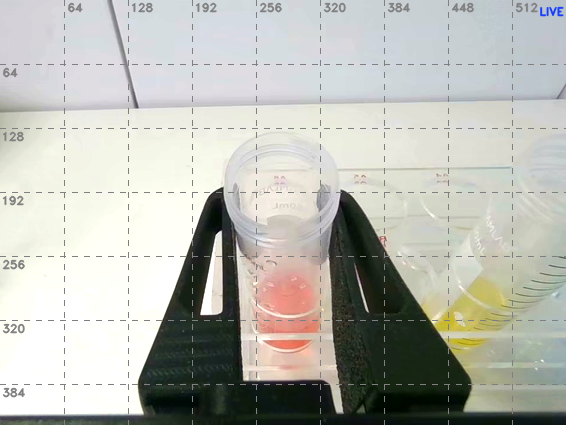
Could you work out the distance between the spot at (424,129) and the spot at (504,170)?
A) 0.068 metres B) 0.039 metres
A
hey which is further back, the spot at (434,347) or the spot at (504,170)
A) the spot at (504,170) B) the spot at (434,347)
A
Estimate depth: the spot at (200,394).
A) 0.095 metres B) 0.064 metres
B
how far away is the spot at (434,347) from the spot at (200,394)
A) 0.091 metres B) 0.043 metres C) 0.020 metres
B
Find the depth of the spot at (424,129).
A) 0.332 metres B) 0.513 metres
A
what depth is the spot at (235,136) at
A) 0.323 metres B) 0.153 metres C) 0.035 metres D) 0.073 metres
A
